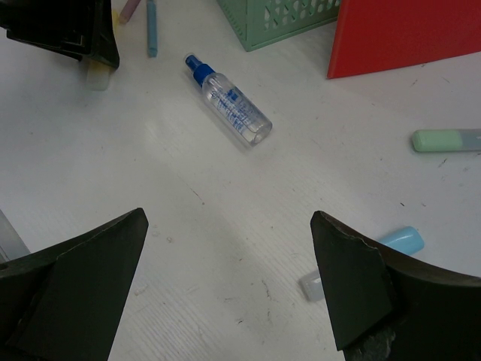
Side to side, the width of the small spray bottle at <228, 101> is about 3.4 cm.
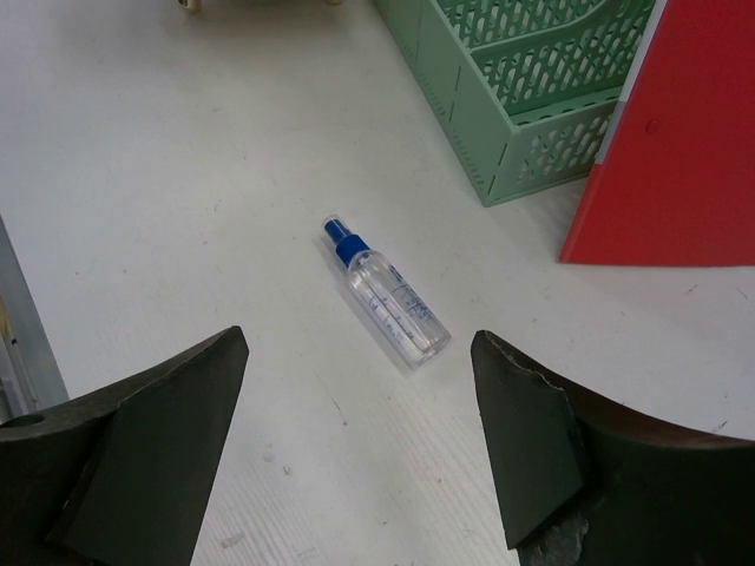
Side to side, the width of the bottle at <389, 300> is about 3.7 cm.
